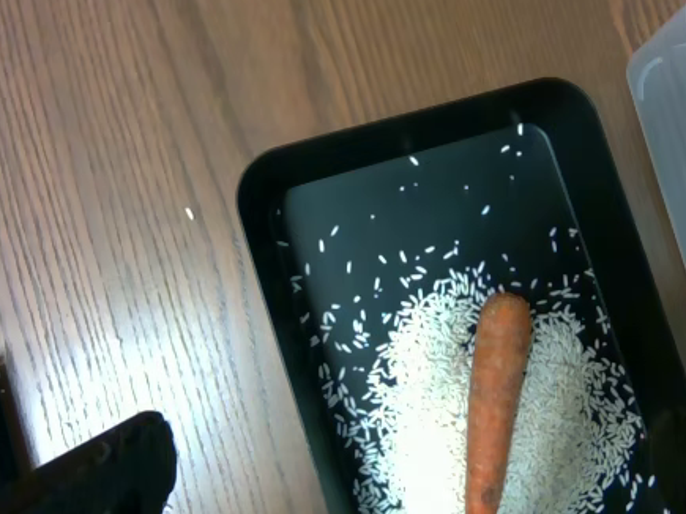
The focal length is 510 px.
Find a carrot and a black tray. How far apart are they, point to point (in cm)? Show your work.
Carrot: at (505, 319), depth ≈ 26.0 cm
Black tray: at (339, 177), depth ≈ 28.1 cm
Offset across the image ≈ 11.5 cm
Depth offset = 28.1 - 26.0 = 2.1 cm
Straight-line distance = √(offset across the image² + depth offset²) = √(11.5² + 2.1²) = 11.7 cm
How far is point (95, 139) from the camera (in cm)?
26.9
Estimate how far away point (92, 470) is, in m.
0.072
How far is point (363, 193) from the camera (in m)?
0.282
